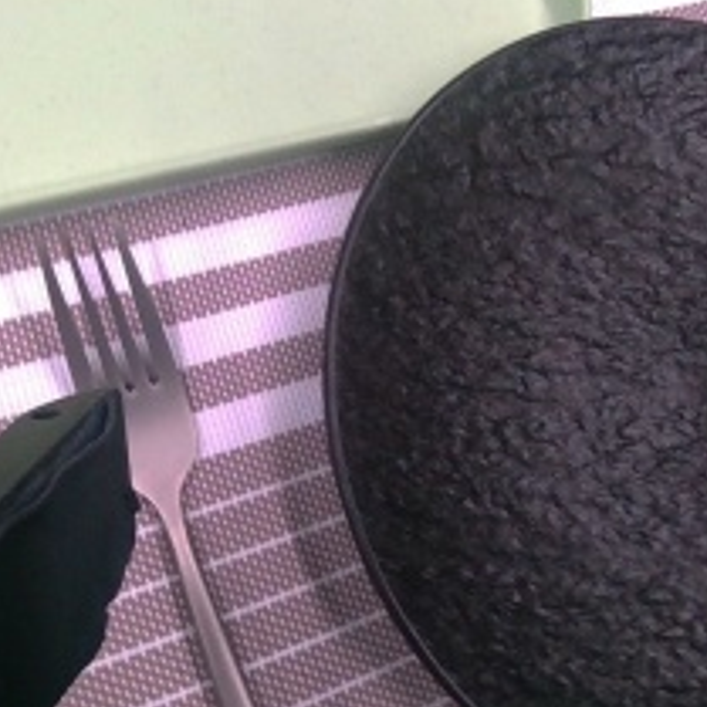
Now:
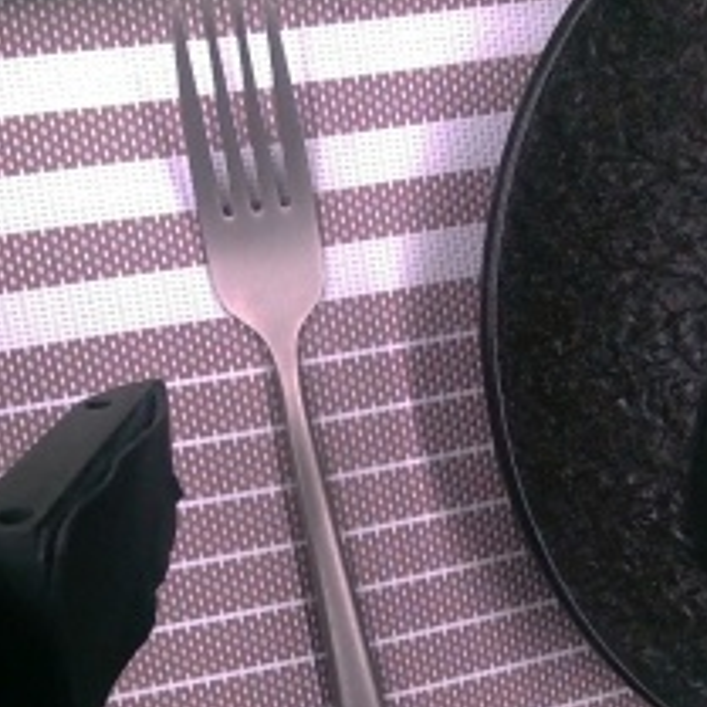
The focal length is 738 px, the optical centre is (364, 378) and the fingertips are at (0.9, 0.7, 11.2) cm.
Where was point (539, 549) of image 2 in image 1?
[415, 642]
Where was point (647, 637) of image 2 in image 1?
out of view
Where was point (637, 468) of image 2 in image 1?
[493, 558]
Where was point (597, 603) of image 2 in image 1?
[478, 685]
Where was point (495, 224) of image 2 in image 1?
[329, 372]
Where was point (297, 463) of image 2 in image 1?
[194, 607]
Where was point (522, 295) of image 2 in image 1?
[362, 427]
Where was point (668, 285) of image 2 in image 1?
[488, 400]
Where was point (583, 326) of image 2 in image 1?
[421, 444]
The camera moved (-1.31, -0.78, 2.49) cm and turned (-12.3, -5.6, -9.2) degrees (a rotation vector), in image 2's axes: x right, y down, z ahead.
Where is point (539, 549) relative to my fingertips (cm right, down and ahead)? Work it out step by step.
Match in image 1: (415, 642)
Lens distortion: small
Corrected for the turn = (415, 642) rotated by (12.3, 5.6, 9.2) degrees = (455, 486)
Disparity in x = 455 - 539 = -84 px
Pixels from centre = 455 - 364 = 91 px
Depth = (focal length * move right - pixels from centre * move ahead) / disparity = (738 * (-1.31) - 91 * 2.49) / (-84) = (-966.78 - 226.59) / (-84) = -1193.37 / (-84) = 14.2 cm
Right of the camera = (x - centre x) * depth / focal length = (539 - 364) * 14.2 / 738 = 3.4 cm
Down from the camera = (y - centre y) * depth / focal length = (549 - 378) * 14.2 / 738 = 3.3 cm
From the fingertips = (right, down, depth) - fingertips = (3.4, 3.3, 14.2) - (0.9, 0.7, 11.2) = (2.5, 2.6, 3.0) cm
Between the fingers? no
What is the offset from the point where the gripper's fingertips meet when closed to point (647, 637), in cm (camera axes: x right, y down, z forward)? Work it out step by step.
Match in image 1: out of view, so can't triangulate
Depth by eye ~ 15.1 cm
Right of the camera = (x - centre x) * depth / focal length = (647 - 364) * 15.1 / 738 = 5.8 cm
Down from the camera = (y - centre y) * depth / focal length = (637 - 378) * 15.1 / 738 = 5.3 cm
From the fingertips = (right, down, depth) - fingertips = (5.8, 5.3, 15.1) - (0.9, 0.7, 11.2) = (4.9, 4.6, 3.9) cm
Between the fingers? no
